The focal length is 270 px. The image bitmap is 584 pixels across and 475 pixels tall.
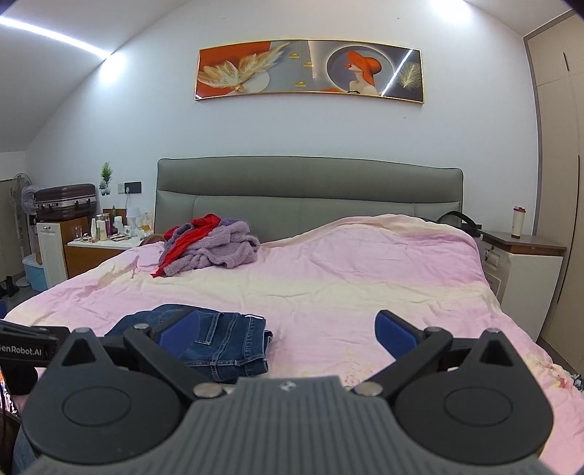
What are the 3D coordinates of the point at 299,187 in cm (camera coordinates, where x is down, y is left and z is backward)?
(-30.9, -5.6, -143.8)

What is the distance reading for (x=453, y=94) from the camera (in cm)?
128.9

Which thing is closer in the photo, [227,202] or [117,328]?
[117,328]

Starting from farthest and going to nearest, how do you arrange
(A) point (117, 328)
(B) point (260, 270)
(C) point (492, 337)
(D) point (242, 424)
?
(B) point (260, 270)
(A) point (117, 328)
(C) point (492, 337)
(D) point (242, 424)

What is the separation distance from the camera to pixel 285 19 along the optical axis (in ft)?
4.296

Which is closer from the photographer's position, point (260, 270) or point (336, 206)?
point (260, 270)

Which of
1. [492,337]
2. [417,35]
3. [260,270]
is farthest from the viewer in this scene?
[417,35]

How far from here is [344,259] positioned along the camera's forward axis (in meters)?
1.069

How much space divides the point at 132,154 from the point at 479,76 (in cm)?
247.3

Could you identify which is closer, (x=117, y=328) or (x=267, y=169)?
(x=117, y=328)

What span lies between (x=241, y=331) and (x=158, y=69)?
189.6 cm

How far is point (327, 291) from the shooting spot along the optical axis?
873 mm

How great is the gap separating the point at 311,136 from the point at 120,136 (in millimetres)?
1405

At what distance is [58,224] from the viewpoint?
55.17 inches

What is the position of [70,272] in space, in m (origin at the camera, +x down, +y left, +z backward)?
(0.183, 1.517, -1.461)

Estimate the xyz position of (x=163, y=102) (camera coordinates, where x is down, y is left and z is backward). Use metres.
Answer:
(-0.980, 0.853, -1.547)

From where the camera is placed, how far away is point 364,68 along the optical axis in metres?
1.340

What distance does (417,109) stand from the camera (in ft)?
4.449

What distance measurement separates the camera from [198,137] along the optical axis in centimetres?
157.5

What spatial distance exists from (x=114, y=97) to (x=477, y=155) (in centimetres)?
260.0

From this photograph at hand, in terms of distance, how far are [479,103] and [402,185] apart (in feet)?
2.804

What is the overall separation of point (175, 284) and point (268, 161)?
0.883 m

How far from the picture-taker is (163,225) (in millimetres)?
1537
